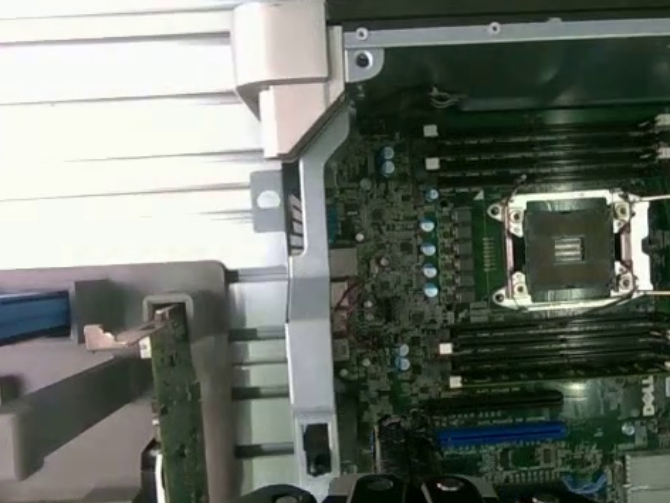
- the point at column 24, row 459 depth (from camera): 24.2 cm
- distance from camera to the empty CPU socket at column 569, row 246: 35.1 cm
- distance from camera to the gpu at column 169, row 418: 30.9 cm
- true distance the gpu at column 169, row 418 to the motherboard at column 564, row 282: 25.3 cm
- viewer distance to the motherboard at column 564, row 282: 35.1 cm
